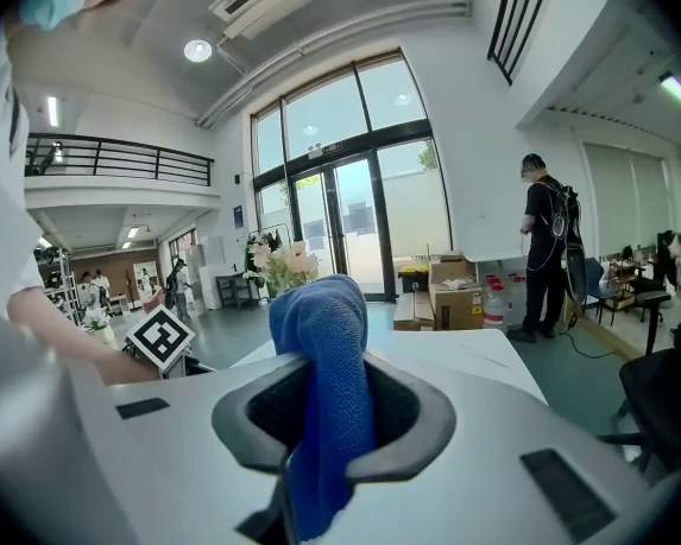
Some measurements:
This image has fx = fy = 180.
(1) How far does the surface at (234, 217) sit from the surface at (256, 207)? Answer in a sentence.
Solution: Measured point to point, the surface at (256, 207) and the surface at (234, 217) are 0.51 m apart.
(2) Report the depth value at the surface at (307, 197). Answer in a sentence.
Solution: The scene depth at the surface at (307, 197) is 2.93 m.
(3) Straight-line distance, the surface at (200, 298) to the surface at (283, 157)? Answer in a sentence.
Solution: From the surface at (200, 298) to the surface at (283, 157) it is 3.72 m.
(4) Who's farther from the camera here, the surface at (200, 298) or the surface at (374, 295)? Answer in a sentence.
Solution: Ranking the surface at (200, 298) and the surface at (374, 295) by depth, the farther comes out as the surface at (200, 298).
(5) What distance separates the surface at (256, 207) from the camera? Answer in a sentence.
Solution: In this image, the depth of the surface at (256, 207) is roughly 3.32 m.
